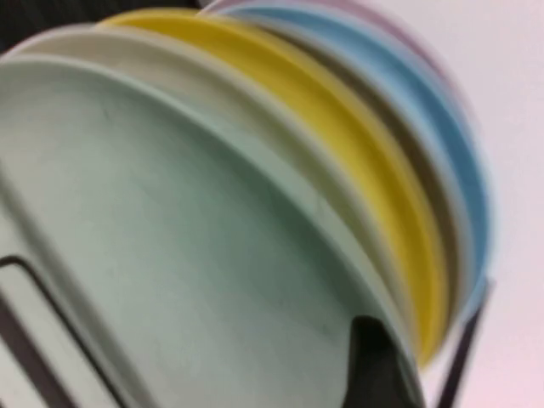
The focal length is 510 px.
Please determine whether pixel [489, 305] is closer to the camera than pixel [493, 130]. Reply YES or NO. -> NO.
How much farther off is pixel [524, 381] than pixel [527, 100]? -> ~9.0 centimeters.
Can you tell how far pixel [541, 153] is from the camera? -> ~34.8 centimeters.
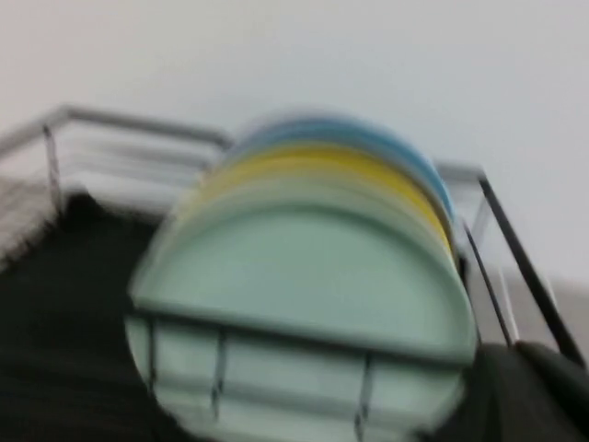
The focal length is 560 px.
Can you tell how far pixel [444, 104] is from the camera? -> ~52.2 centimeters.
